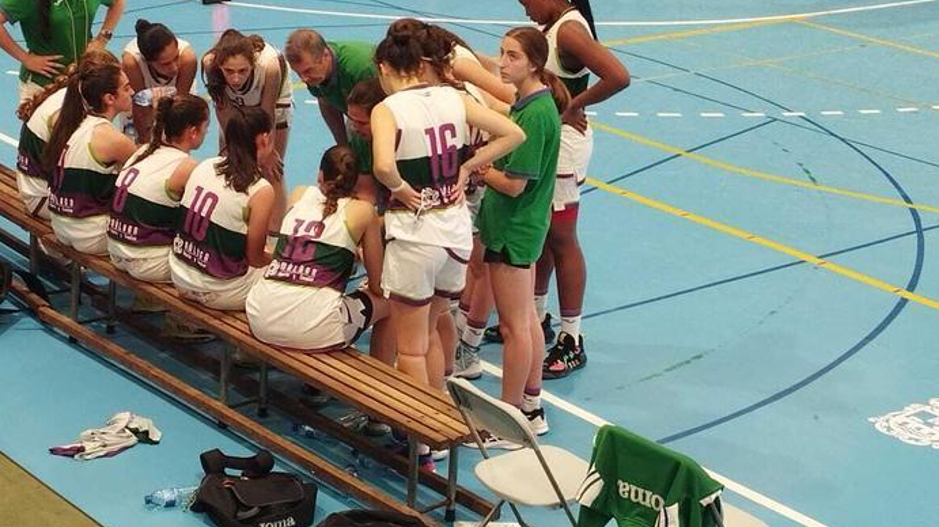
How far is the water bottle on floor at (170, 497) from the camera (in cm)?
624.6
